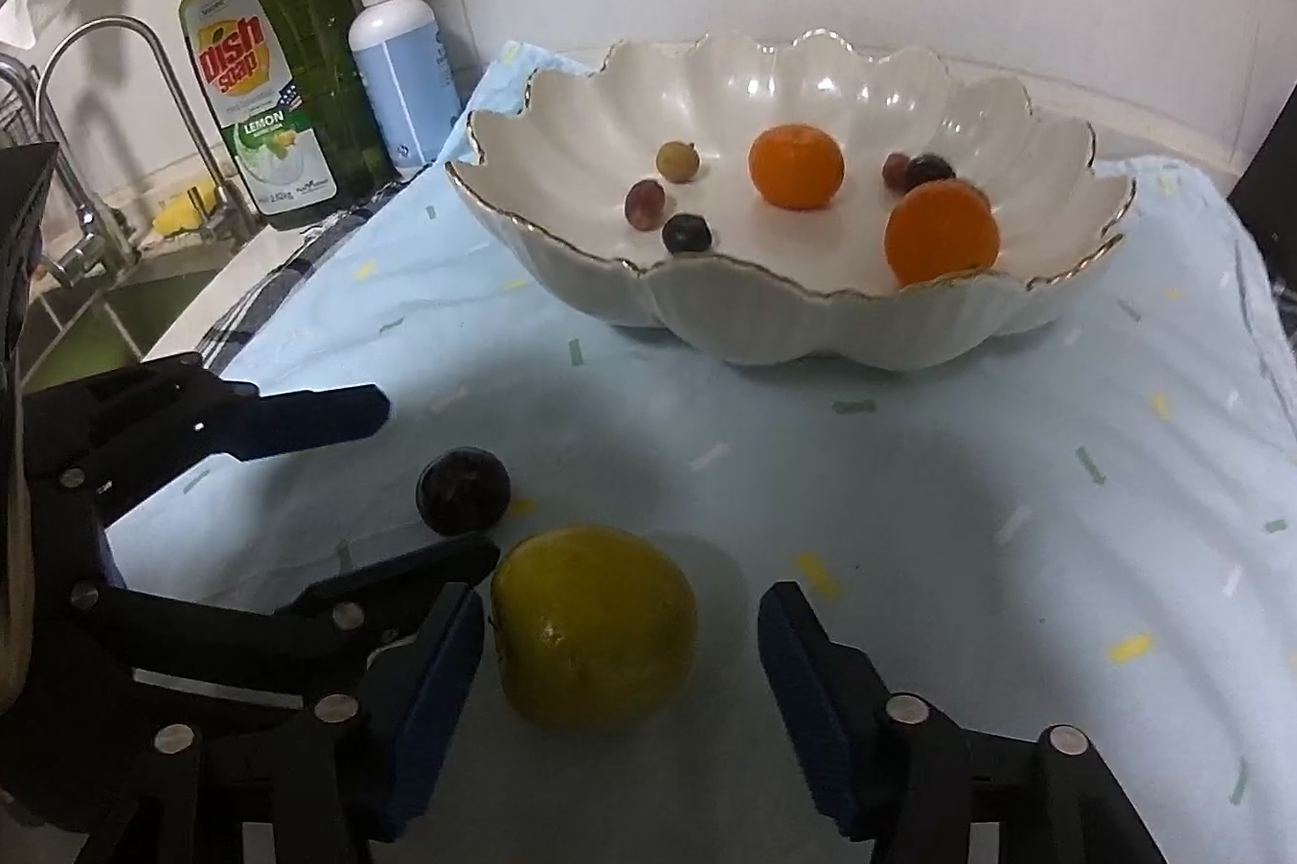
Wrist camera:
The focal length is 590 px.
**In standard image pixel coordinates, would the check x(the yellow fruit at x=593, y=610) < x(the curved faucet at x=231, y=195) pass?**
no

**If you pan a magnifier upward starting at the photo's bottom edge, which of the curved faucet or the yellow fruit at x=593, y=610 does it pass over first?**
the yellow fruit

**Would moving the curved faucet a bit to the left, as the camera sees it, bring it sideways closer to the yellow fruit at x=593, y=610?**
no

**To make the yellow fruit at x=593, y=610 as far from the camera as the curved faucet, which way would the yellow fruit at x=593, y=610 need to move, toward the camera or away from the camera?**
away from the camera

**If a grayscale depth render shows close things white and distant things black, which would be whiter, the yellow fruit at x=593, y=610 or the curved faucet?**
the yellow fruit

